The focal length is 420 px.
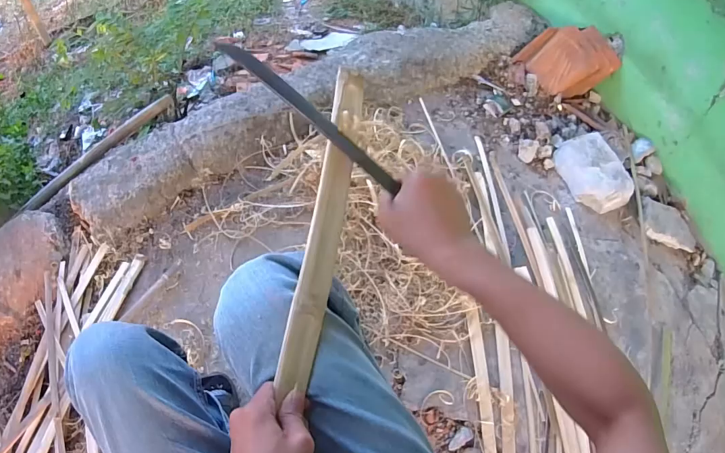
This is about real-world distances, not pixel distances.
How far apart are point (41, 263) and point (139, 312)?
322 mm

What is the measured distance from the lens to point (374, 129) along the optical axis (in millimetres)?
1070

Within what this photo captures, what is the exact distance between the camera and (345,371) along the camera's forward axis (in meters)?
0.379

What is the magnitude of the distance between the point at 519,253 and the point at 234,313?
0.816 metres

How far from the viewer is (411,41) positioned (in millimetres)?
1334

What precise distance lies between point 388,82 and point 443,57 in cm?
24.7

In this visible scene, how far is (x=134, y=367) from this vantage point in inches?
13.43

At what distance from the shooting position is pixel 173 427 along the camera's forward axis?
339 mm

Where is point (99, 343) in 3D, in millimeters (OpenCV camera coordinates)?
(-256, 111, 338)

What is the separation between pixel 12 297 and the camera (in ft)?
2.575

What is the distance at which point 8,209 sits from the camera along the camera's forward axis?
1037 mm

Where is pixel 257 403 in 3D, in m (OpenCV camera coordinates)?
(-0.084, 0.146, 0.315)

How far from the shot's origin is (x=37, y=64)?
205.5cm

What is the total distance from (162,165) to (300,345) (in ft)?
2.755

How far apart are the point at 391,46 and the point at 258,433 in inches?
50.60

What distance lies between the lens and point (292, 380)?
0.352 metres

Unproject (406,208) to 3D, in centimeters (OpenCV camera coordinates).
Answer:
(4.4, -1.9, 41.0)

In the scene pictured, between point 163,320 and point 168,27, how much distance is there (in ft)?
3.666
